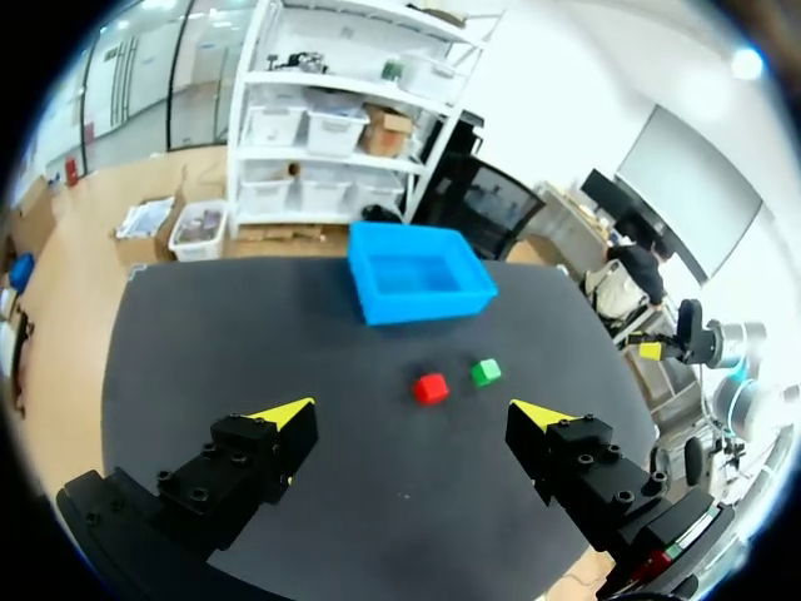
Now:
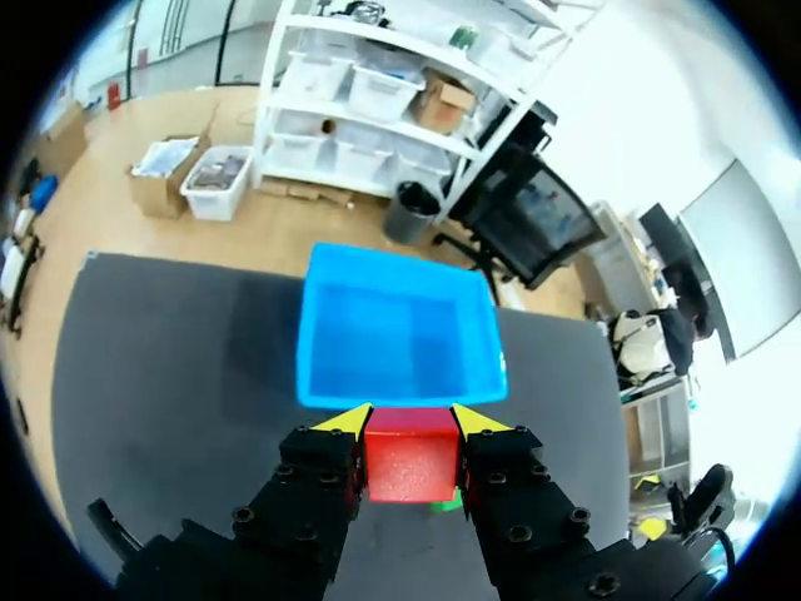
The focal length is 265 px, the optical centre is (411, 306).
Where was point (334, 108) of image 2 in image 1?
[296, 152]
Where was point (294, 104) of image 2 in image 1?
[261, 154]
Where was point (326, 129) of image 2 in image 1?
[292, 172]
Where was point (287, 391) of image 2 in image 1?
[352, 321]
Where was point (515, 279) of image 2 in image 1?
hidden
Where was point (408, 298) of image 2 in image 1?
[412, 259]
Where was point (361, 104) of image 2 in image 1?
[318, 144]
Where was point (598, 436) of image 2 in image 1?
[587, 343]
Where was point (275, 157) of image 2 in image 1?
[249, 205]
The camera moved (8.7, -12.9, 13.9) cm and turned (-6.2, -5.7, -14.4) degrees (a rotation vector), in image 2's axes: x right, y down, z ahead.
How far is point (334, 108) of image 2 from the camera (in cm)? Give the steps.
Same point in image 1: (296, 152)
Lens distortion: too large to triangulate
Depth: about 85.2 cm
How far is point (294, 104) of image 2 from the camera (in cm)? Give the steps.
Same point in image 1: (261, 154)
Lens distortion: too large to triangulate
Depth: about 79.5 cm
